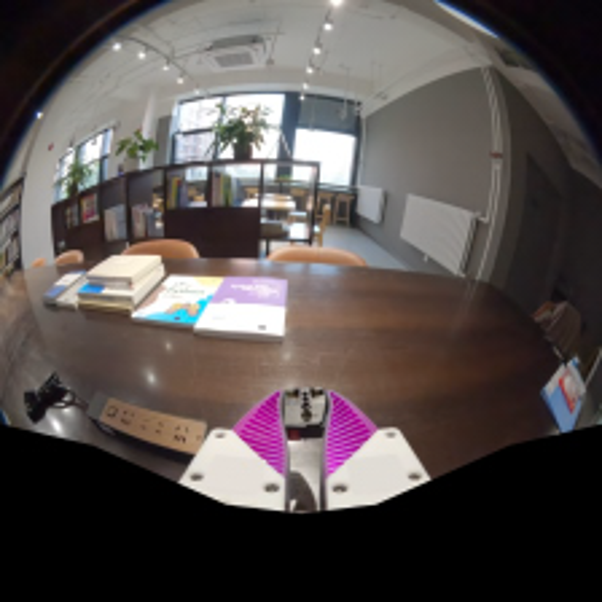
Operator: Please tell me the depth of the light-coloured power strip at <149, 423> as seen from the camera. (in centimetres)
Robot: 23.2 cm
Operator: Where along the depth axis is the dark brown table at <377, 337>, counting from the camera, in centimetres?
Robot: 51.3 cm
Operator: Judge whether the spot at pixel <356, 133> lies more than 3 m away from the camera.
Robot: Yes
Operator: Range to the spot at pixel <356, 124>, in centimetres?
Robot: 477.3 cm
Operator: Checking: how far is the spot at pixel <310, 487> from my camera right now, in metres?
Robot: 0.221 m
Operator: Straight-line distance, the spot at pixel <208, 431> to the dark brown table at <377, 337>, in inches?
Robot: 15.7 in
